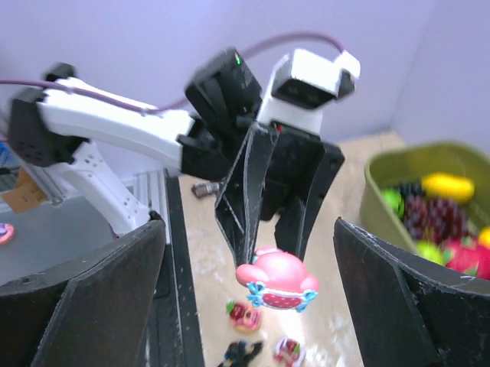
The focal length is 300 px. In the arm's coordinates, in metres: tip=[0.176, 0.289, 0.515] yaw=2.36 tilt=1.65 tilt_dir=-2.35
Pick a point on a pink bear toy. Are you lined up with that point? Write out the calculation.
Pink bear toy: at (278, 280)
Spot straight below the gripper: (253, 289)
Error right in the image ≈ 0.016 m
Error up in the image ≈ 0.001 m
Image right, in the arm's axes = (cos(yaw), sin(yaw)) = (cos(2.36), sin(2.36)) = (-0.710, 0.704)
Image up, in the arm's axes = (-sin(yaw), cos(yaw)) = (-0.704, -0.710)
Move = error right · image right + error up · image up = 0.016 · (-0.710, 0.704) + 0.001 · (-0.704, -0.710) = (-0.012, 0.011) m
Goal = tip + move = (0.176, 0.289) + (-0.012, 0.011) = (0.164, 0.300) m
Distance to move = √((-0.012)² + 0.011²) = 0.016 m
Lined up (within 0.02 m)? 0.016 < 0.02, so yes
